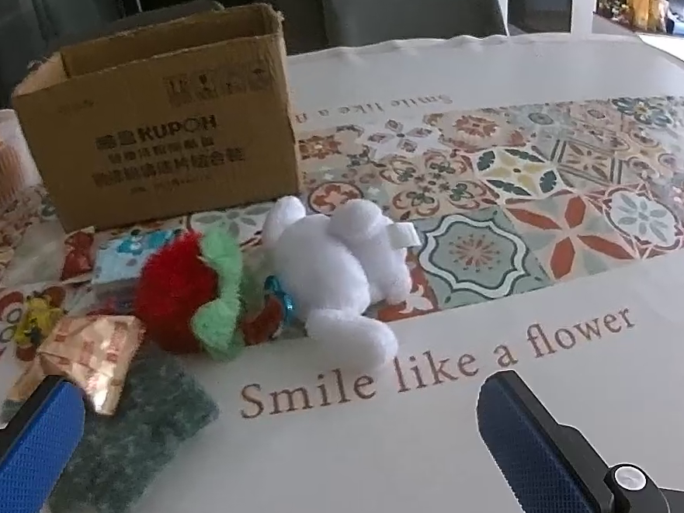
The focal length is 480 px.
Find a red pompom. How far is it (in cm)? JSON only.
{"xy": [175, 284], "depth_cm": 28.1}
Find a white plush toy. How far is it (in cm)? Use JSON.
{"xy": [342, 262], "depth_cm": 28.5}
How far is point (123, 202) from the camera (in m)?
0.411
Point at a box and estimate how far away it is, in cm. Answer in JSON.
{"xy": [165, 119], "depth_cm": 36.4}
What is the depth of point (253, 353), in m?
0.301
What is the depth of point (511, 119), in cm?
49.7
